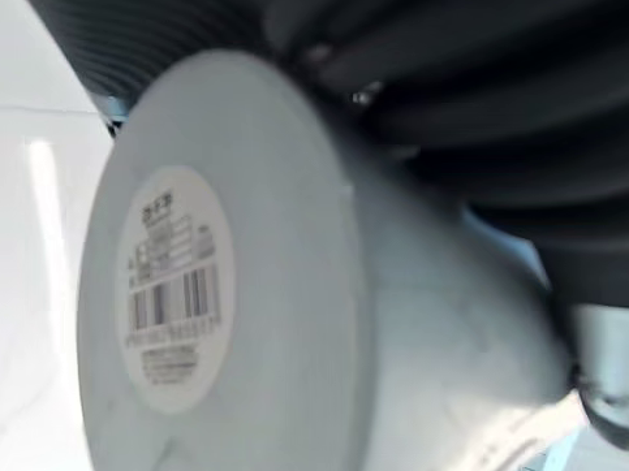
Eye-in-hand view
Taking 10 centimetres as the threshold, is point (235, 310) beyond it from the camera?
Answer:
no
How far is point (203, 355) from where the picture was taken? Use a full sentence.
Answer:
By my estimate, point (203, 355) is 6.3 centimetres from the camera.
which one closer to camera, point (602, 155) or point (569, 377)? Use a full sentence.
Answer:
Weighing point (602, 155) against point (569, 377) for camera distance, the nearer is point (602, 155).
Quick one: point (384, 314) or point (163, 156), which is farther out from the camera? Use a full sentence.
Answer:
Measured from the camera, the farther of point (163, 156) and point (384, 314) is point (163, 156).
